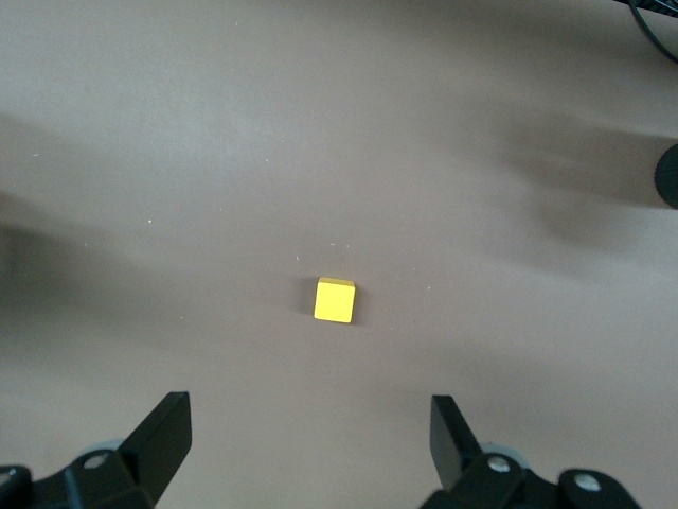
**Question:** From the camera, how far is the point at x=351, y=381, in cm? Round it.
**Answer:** Maybe 60cm.

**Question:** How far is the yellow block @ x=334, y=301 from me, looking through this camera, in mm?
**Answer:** The camera is 533mm from the yellow block @ x=334, y=301.

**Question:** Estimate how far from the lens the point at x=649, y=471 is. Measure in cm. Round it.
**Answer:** The camera is 60cm from the point at x=649, y=471.

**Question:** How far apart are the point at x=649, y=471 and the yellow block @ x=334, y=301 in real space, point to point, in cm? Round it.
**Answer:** About 54cm apart.

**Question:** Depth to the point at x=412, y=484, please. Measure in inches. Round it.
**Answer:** Somewhere near 24in.

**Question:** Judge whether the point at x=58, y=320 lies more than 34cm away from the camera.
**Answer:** yes

